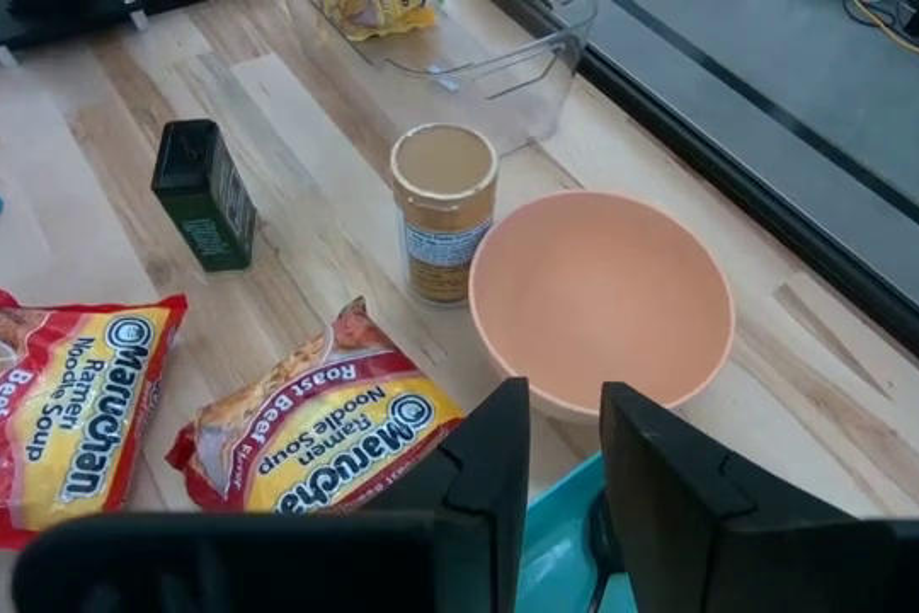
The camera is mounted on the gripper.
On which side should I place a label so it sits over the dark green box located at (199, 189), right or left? Left.
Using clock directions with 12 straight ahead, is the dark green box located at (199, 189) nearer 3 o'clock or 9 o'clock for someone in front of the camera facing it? 3 o'clock.
